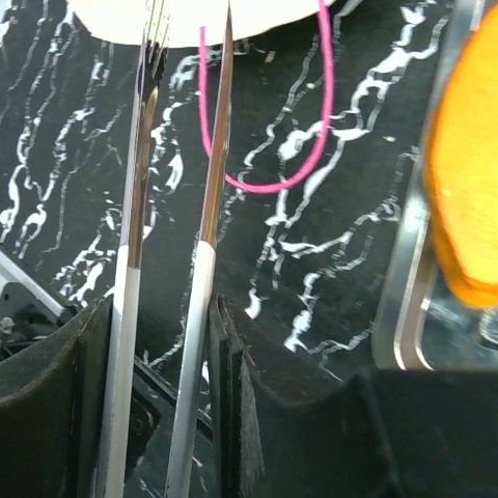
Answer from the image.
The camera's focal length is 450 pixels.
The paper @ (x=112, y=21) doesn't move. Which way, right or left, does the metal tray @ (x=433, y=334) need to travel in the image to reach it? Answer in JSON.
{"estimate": "left"}
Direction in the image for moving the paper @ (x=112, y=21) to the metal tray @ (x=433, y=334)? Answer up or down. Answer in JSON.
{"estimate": "down"}
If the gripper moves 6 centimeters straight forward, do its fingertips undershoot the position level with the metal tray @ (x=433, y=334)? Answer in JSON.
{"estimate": false}
